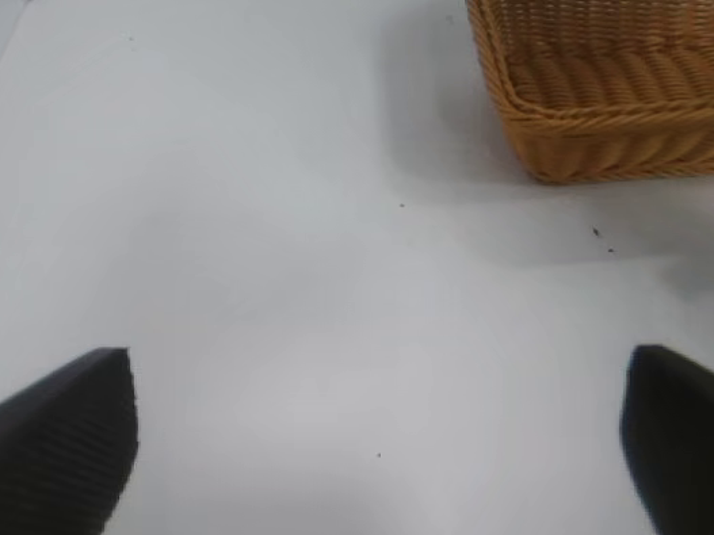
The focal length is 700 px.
Give me the range from the camera to the spot at (140, 71). Measure in centimetres. Digits only.

53.7

Compute the depth of the basket at pixel (652, 106) in camera coordinates. Measure in centimetres. Digits only.

35.9

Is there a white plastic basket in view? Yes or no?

No.

